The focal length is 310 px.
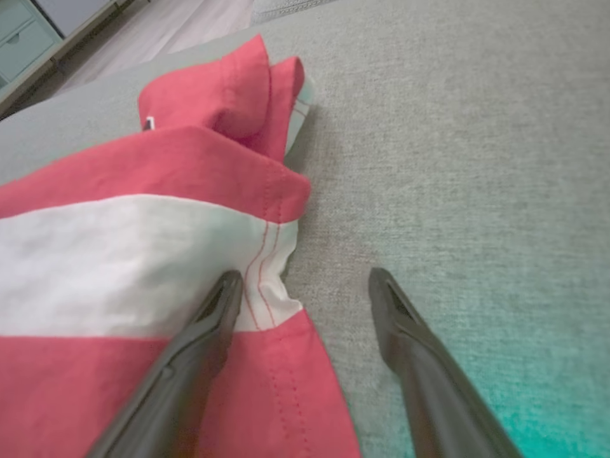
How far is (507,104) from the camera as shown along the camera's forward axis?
0.124m

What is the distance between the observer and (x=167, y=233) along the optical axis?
0.277 ft

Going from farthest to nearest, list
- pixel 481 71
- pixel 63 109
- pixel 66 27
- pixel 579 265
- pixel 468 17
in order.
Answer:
pixel 66 27 > pixel 63 109 > pixel 468 17 > pixel 481 71 > pixel 579 265

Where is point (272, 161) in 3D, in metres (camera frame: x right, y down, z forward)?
(-0.011, -0.023, 0.109)

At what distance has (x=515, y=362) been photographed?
7.6 cm

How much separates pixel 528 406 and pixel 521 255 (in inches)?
1.60

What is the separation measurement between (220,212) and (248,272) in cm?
2.2

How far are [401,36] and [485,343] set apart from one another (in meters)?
0.168

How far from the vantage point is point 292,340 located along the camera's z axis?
0.304ft

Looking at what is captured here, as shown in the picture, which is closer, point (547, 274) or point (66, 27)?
point (547, 274)

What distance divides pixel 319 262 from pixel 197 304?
4.2 cm

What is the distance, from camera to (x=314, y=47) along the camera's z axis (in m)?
0.203

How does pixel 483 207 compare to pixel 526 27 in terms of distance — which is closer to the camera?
pixel 483 207

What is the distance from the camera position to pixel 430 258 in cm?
9.7

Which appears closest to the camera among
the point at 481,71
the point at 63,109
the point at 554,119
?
the point at 554,119

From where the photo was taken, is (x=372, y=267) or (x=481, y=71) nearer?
(x=372, y=267)

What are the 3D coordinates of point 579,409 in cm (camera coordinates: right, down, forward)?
(6.3, 4.1, 6.7)

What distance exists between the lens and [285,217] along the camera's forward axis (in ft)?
0.362

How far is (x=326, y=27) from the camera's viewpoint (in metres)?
0.221

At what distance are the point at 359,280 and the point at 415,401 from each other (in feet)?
0.131

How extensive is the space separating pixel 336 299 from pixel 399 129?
0.077m

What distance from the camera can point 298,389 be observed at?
0.271 ft

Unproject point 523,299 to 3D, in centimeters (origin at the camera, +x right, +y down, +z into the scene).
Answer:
(5.9, 1.9, 8.3)
